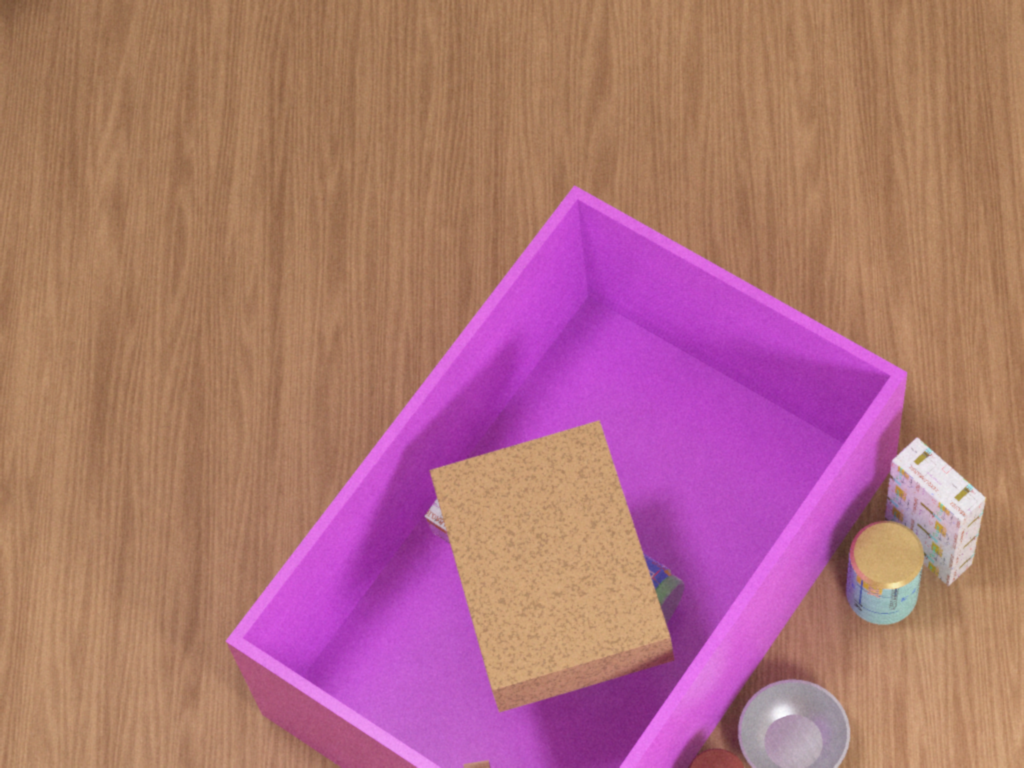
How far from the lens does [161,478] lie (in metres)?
2.92

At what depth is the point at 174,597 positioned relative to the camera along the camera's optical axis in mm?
2854

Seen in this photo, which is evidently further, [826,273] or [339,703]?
[826,273]

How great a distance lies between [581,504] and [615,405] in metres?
0.29

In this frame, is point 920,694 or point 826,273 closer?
point 920,694

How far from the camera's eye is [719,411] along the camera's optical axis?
2897mm

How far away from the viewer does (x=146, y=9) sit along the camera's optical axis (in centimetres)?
318.6

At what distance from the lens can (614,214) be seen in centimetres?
276.4

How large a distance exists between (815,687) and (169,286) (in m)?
0.86

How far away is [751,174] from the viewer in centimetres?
302.5

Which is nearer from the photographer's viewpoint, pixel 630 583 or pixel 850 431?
pixel 630 583

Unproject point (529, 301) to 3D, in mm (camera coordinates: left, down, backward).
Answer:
(-18, -86, -2810)

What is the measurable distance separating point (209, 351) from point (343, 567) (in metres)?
0.37

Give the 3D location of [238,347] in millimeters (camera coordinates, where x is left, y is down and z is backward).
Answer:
(304, -41, -2979)

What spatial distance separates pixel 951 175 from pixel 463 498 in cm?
73.2

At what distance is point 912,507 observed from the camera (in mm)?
2716

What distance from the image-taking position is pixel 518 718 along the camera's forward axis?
108.78 inches
